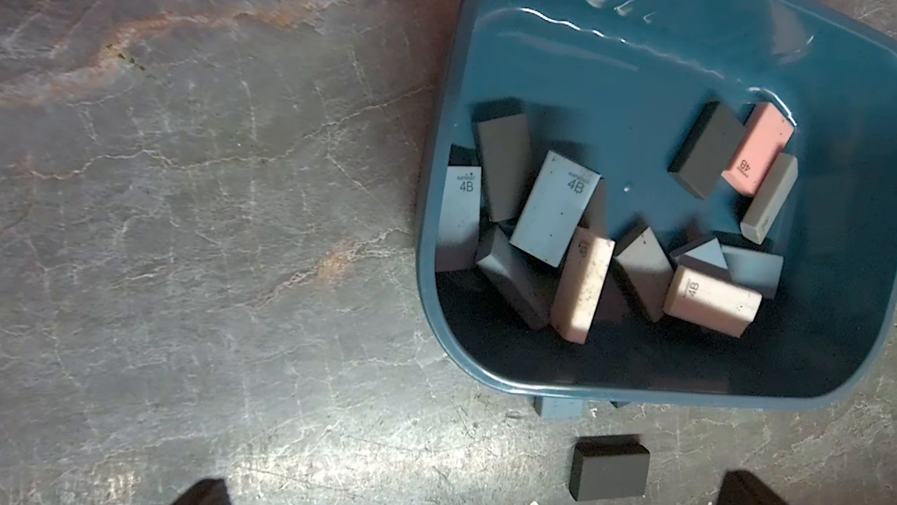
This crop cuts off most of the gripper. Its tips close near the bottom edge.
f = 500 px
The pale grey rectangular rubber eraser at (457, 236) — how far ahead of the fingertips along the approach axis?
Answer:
Roughly 13.5 centimeters ahead of the tips.
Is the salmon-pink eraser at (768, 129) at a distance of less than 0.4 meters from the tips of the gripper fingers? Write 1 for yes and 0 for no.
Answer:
1
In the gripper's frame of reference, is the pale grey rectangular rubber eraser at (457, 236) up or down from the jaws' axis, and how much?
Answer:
Move the gripper 2.1 centimeters down.
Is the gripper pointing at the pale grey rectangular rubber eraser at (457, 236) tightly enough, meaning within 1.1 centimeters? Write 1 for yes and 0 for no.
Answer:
0
